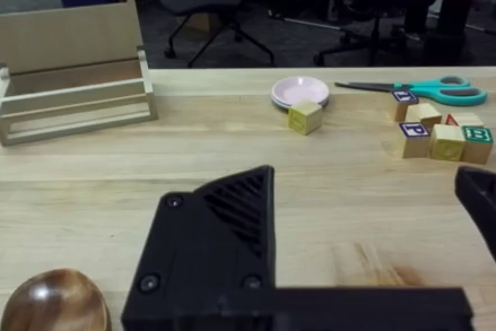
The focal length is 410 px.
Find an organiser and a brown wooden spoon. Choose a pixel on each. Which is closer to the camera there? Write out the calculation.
Organiser: at (66, 58), depth ≈ 57.4 cm
Brown wooden spoon: at (57, 306), depth ≈ 30.8 cm
Compare the depths: 30.8 < 57.4
Answer: brown wooden spoon
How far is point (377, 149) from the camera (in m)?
0.490
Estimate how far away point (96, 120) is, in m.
0.527
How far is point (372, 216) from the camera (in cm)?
40.3
